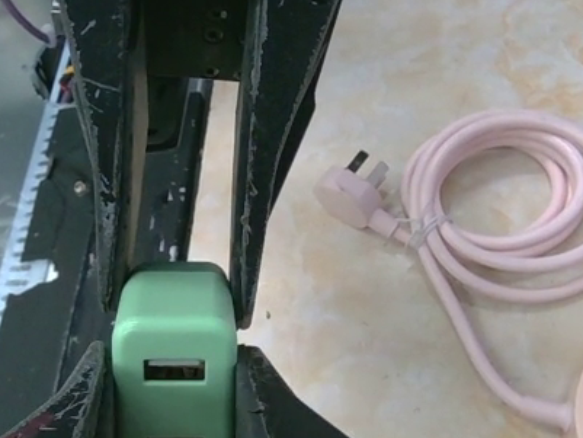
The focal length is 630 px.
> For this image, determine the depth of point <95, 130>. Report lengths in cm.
13.6 centimetres
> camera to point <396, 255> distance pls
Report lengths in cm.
35.7 centimetres
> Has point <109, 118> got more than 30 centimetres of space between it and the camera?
No
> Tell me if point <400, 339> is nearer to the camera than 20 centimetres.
No
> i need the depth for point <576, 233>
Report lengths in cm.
33.9 centimetres
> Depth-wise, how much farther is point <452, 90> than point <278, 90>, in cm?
26.5 centimetres
